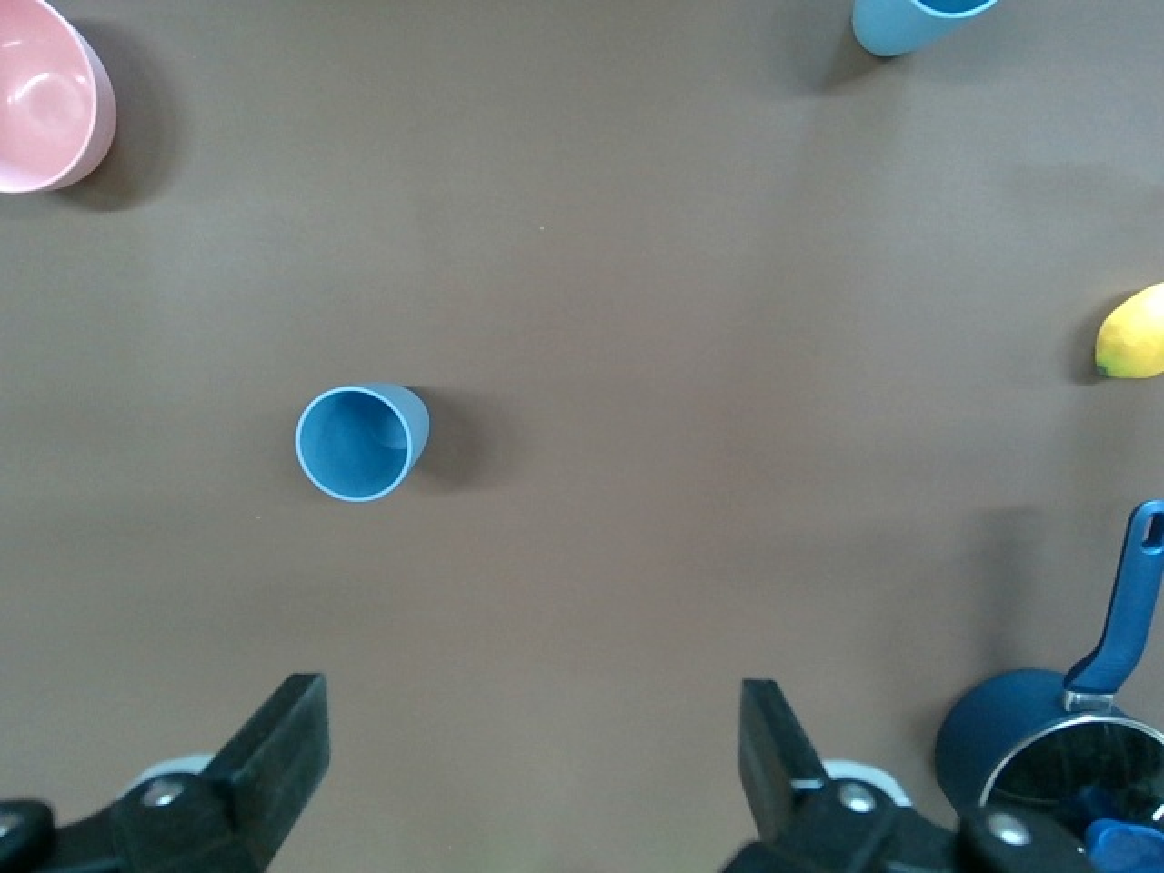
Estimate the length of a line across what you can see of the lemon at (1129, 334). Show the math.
Actual size ~ 5.8 cm
Endpoints: (1129, 299), (1129, 377)
Apparent size = 377 - 299 = 78 px
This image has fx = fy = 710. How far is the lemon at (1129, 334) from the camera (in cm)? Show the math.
Depth = focal length * actual size / apparent size = 710 * 5.8 / 78 = 52.8 cm
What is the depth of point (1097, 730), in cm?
53.7
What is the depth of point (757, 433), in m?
0.57
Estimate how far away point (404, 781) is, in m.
0.64
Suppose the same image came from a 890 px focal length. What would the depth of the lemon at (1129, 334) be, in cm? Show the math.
Depth = focal length * actual size / apparent size = 890 * 5.8 / 78 = 66.2 cm
